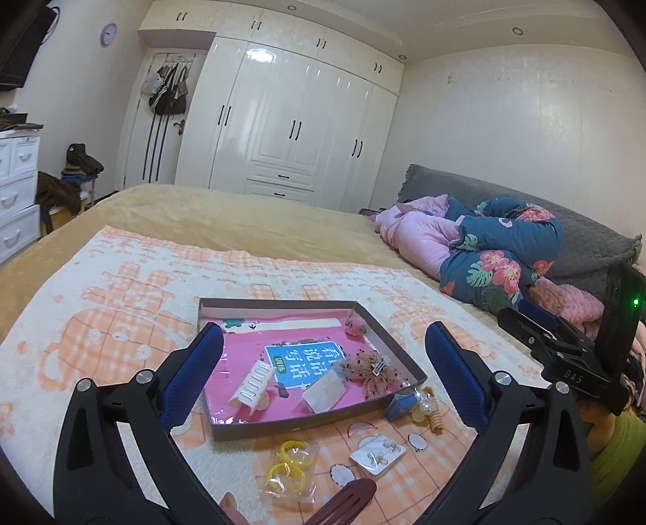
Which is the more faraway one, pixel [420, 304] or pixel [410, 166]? pixel [410, 166]
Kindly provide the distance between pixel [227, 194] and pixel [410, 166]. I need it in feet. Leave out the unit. 5.7
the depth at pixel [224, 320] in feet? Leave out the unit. 1.3
